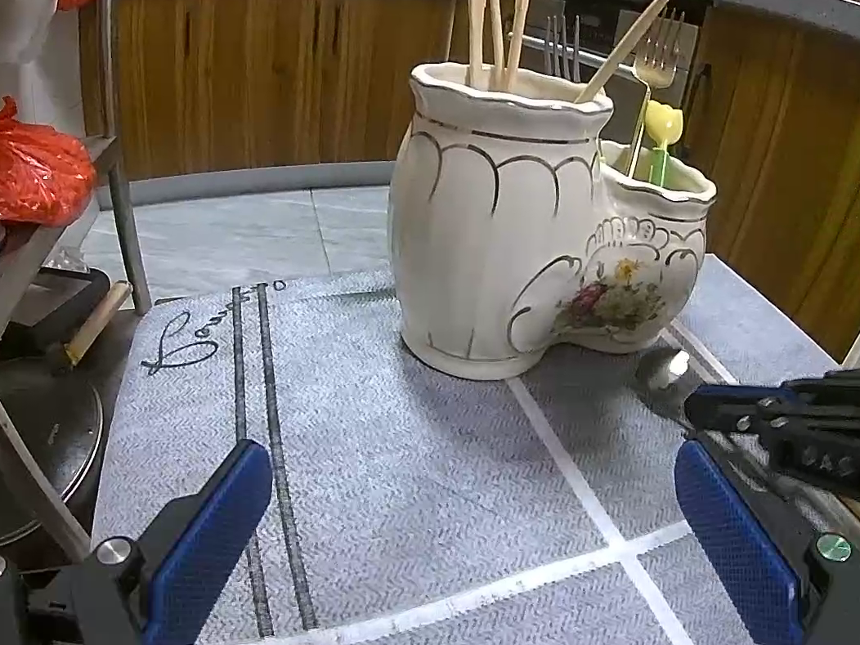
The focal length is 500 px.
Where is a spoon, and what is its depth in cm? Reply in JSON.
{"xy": [663, 371], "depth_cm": 26.4}
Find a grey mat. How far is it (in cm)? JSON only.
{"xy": [435, 506], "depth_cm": 17.9}
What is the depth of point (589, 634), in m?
0.139
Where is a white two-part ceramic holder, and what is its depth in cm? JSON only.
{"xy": [517, 227], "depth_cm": 18.6}
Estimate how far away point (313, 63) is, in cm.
137.9
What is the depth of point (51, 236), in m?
0.401
